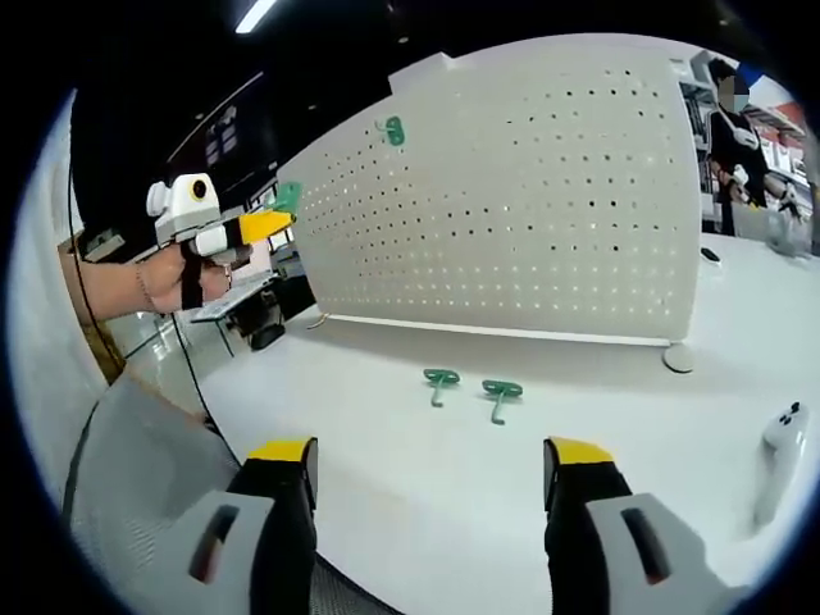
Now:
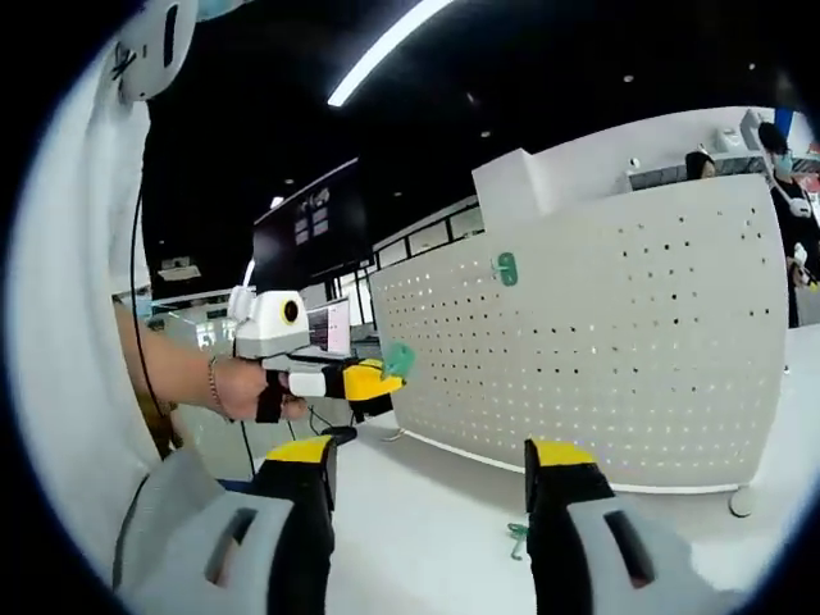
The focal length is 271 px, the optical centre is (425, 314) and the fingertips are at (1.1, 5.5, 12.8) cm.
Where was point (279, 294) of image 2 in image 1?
[188, 176]
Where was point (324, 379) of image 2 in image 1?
[225, 231]
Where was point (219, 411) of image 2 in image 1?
[151, 310]
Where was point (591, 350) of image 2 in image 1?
[502, 208]
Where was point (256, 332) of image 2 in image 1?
[170, 214]
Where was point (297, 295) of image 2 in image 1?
[205, 175]
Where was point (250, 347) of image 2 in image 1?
[166, 231]
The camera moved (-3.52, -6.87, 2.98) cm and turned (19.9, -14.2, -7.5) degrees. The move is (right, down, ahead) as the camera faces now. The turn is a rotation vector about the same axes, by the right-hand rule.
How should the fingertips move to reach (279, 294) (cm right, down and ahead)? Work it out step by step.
Same point in image 1: (188, 176)
Lens distortion: too large to triangulate
Depth ≈ 24.3 cm
Right of the camera ≈ -14.5 cm
Down from the camera ≈ -2.0 cm
From the fingertips = (right, down, depth) - fingertips = (-14.5, -2.0, 24.3) - (1.1, 5.5, 12.8) = (-15.6, -7.5, 11.5) cm
Between the fingers? no
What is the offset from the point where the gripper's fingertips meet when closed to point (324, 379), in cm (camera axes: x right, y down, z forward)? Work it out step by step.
Same point in image 1: (225, 231)
Lens distortion: too large to triangulate
Depth ≈ 21.3 cm
Right of the camera ≈ -8.5 cm
Down from the camera ≈ 5.5 cm
From the fingertips = (right, down, depth) - fingertips = (-8.5, 5.5, 21.3) - (1.1, 5.5, 12.8) = (-9.6, 0.0, 8.5) cm
Between the fingers? no
